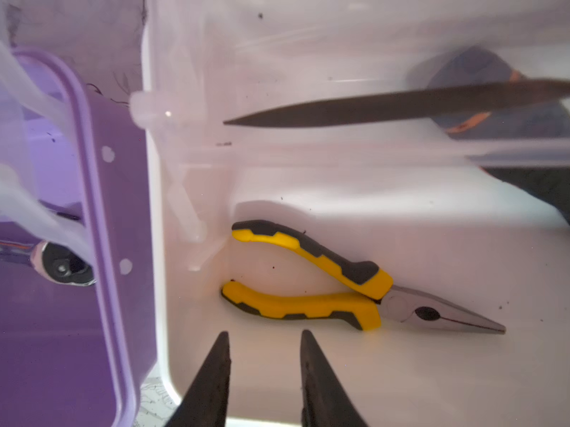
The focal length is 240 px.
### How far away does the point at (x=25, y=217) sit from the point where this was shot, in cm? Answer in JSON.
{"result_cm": 7.1}

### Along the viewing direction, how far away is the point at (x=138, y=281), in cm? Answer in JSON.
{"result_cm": 10.2}

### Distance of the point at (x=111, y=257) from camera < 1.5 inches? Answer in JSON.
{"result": false}

